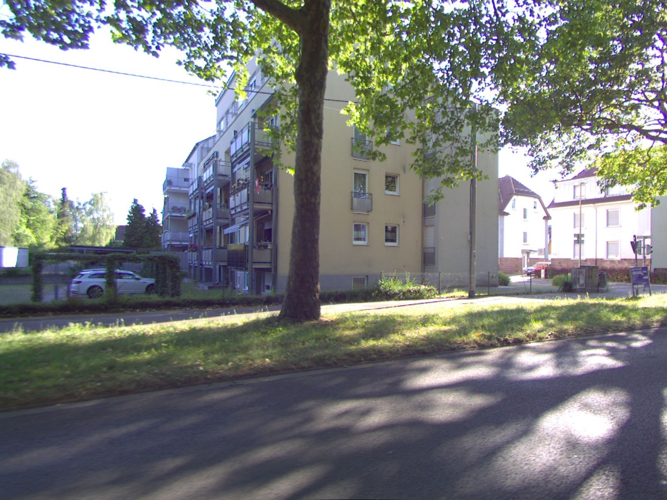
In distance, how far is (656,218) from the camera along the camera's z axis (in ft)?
119

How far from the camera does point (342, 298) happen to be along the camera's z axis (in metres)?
15.4

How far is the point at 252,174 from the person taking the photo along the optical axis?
2342 centimetres

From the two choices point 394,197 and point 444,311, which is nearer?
point 444,311

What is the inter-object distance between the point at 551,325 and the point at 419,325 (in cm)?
280

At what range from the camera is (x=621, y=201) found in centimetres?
3715

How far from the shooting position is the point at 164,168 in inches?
1839

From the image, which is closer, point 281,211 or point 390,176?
point 281,211

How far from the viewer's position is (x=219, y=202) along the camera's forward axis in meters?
27.6

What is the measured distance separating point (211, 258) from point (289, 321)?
2067cm

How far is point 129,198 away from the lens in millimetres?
55802

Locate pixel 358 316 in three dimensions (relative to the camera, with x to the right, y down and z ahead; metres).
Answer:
(0.52, 1.31, 8.34)

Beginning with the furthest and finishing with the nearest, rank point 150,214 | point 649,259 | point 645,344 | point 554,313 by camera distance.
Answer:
1. point 150,214
2. point 649,259
3. point 554,313
4. point 645,344

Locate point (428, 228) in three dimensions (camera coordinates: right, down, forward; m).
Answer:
(5.45, -1.19, 23.23)

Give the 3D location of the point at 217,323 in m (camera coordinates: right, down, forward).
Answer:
(-2.20, 1.35, 7.98)

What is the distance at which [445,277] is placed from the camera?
22.7 meters

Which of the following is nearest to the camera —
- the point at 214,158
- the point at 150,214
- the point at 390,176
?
the point at 390,176

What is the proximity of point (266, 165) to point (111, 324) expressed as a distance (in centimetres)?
1430

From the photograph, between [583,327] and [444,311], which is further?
[444,311]

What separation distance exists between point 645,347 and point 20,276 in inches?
1666

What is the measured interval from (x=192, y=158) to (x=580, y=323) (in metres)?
42.0

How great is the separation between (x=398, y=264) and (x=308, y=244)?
50.8 ft

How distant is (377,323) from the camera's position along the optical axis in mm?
7804
